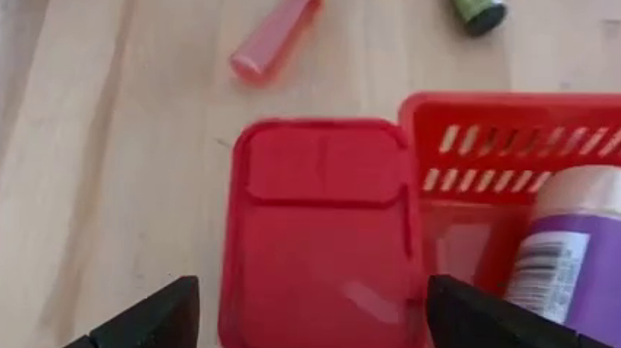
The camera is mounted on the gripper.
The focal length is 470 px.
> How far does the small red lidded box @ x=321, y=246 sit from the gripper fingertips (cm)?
approximately 1.2cm
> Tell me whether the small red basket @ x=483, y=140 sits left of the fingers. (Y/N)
N
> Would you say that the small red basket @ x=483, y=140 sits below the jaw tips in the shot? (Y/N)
N
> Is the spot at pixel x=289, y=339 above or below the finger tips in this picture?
below
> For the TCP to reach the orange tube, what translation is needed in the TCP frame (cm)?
left: 0.5cm, then up: 6.1cm, then forward: 14.3cm
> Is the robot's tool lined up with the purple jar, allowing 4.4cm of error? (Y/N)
N
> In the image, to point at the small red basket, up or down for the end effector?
up
